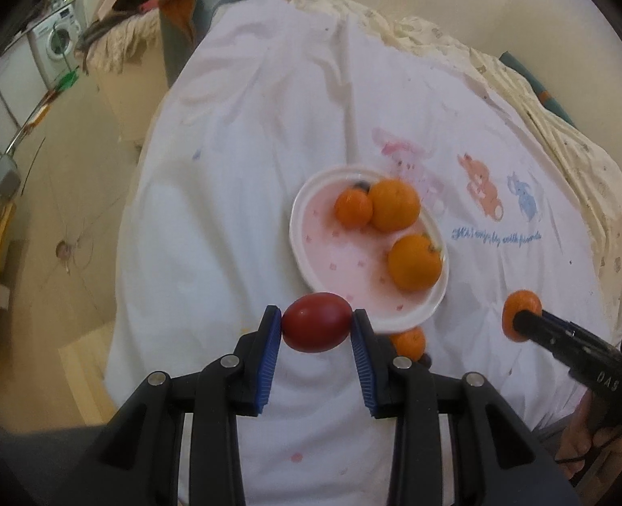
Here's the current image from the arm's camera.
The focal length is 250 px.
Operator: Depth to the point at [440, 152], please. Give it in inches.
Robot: The point at [440, 152] sits about 14.4in away.
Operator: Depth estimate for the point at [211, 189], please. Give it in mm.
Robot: Around 221mm.
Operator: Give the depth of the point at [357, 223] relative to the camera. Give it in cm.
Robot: The point at [357, 223] sits about 26.2cm away.
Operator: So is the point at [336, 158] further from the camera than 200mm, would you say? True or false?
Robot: True.
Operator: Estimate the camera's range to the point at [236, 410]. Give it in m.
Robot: The point at [236, 410] sits about 0.065m away.
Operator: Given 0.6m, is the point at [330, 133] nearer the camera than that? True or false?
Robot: True.
